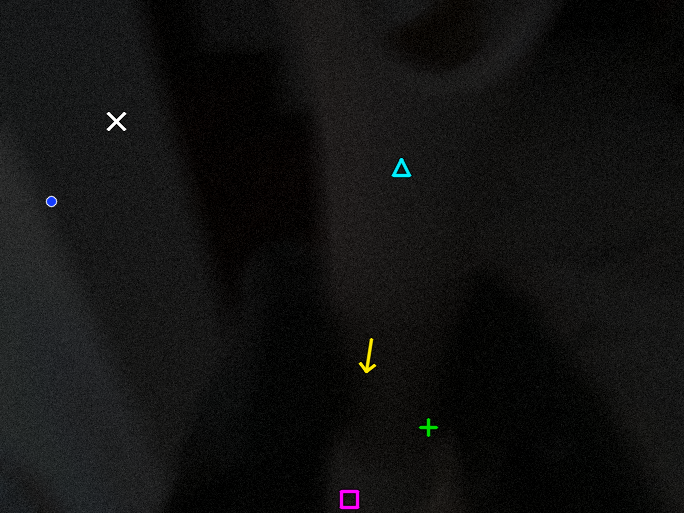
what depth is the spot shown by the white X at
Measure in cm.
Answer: 41.9 centimetres
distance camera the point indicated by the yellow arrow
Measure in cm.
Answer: 7.6 centimetres
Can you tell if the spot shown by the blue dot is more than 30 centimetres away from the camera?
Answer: yep
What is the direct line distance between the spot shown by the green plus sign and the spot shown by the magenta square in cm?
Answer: 2.4 centimetres
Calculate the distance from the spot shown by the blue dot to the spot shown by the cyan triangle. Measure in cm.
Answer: 38.8 centimetres
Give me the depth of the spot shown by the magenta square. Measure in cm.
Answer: 10.0 centimetres
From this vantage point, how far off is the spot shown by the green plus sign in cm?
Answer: 8.9 centimetres
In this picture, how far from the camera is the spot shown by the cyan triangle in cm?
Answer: 5.8 centimetres
